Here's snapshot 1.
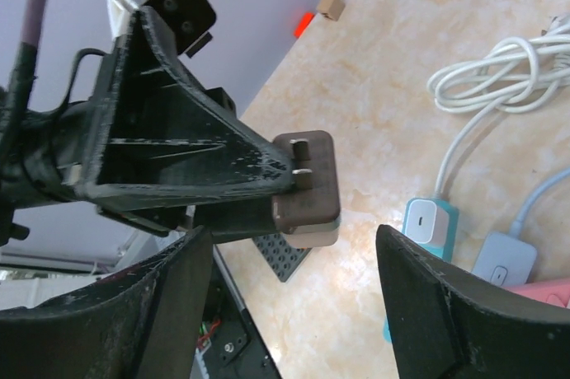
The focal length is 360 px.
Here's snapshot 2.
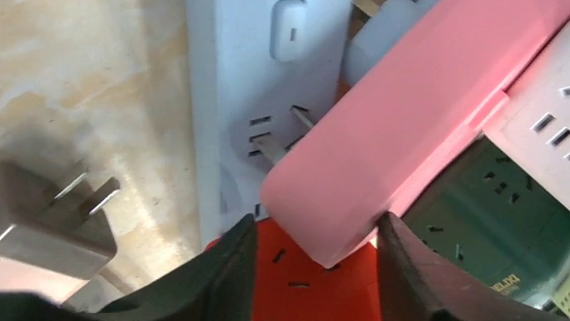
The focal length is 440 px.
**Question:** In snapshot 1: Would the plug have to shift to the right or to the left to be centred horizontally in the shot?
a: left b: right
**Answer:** a

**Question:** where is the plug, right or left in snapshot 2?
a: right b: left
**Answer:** b

